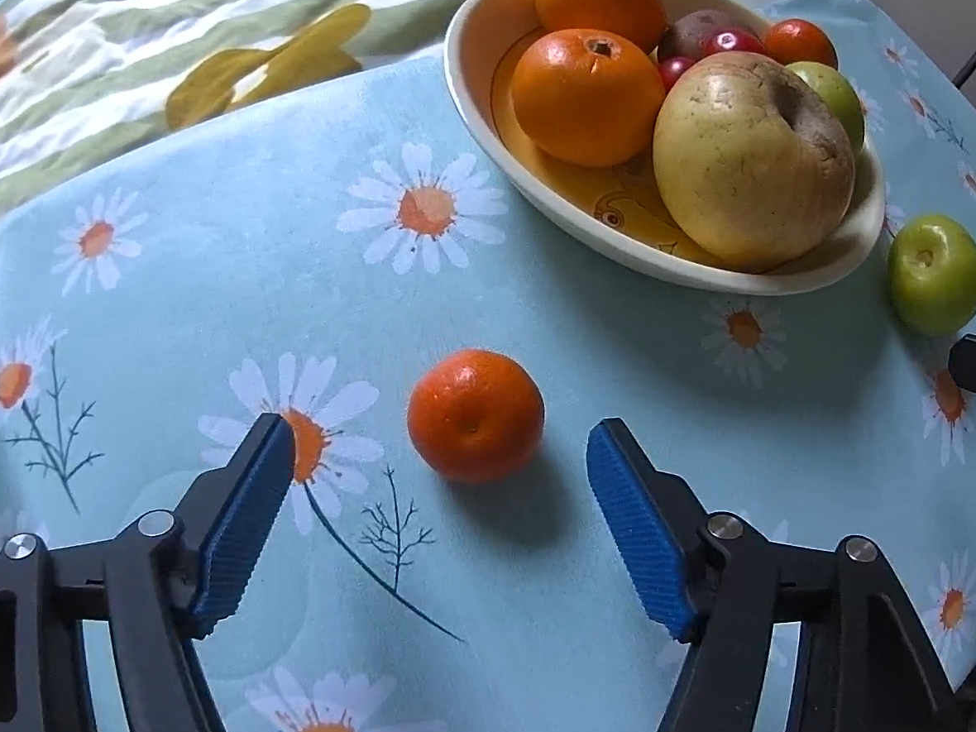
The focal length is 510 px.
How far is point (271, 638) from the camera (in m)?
0.119
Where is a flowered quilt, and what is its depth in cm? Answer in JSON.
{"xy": [34, 59], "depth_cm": 56.0}
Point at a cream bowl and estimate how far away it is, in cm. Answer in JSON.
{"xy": [472, 83], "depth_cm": 18.3}
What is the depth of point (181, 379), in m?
0.158
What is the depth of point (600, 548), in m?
0.132
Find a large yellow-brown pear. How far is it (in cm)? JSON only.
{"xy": [753, 164], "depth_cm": 11.8}
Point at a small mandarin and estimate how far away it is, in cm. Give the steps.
Pixel: (476, 416)
Endpoints: (422, 458), (530, 377)
Size in the image = sqrt((530 - 422)**2 + (458 - 377)**2) = 135 px
Real size ~ 3.5 cm
Distance = focal length * real size / size in the image = 510 * 3.5 / 135 = 13.2 cm
